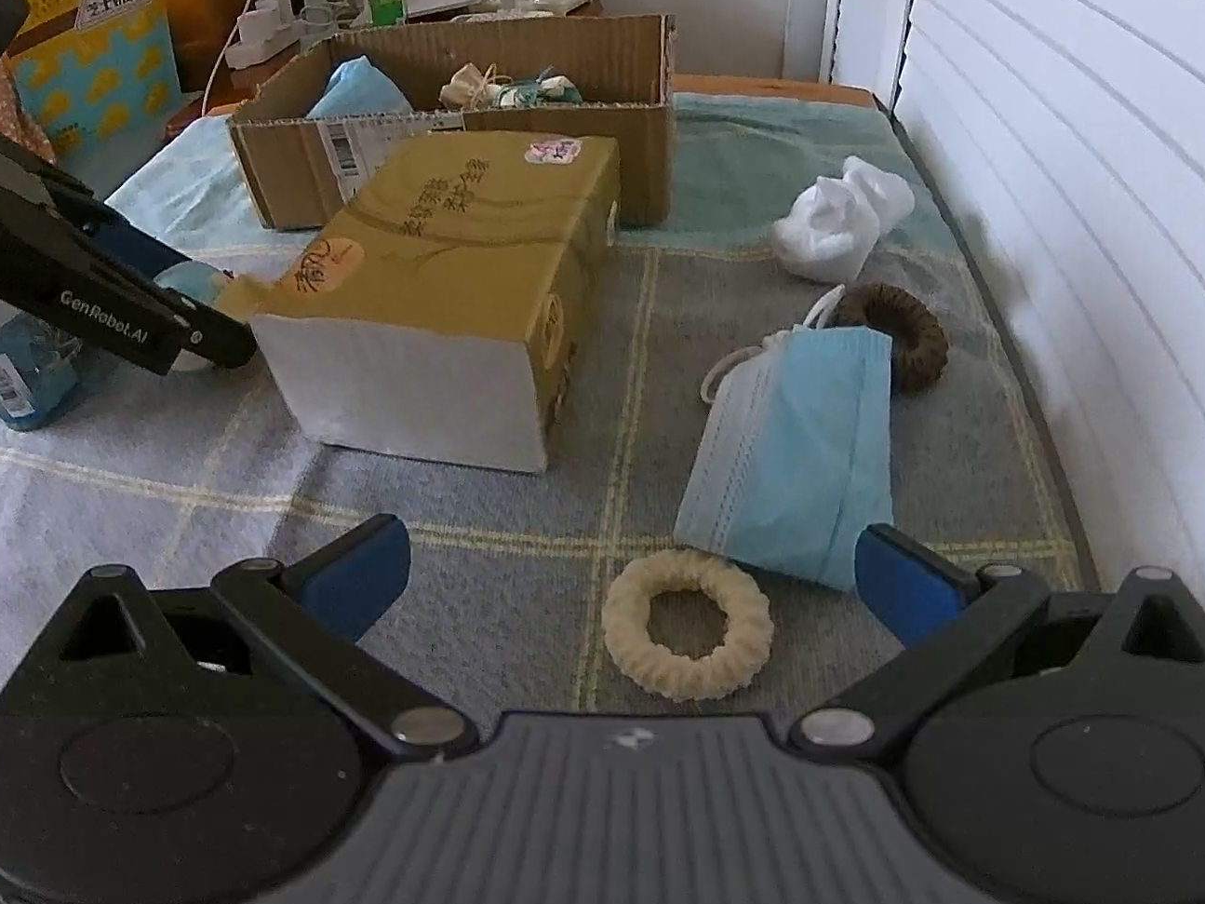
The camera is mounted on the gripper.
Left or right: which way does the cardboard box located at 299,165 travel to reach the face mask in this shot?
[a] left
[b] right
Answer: b
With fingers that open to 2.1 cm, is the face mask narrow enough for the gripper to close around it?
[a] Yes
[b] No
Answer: b
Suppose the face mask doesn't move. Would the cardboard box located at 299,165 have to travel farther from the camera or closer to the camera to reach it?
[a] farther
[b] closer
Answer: b
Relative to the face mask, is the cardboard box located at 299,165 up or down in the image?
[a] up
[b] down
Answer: a
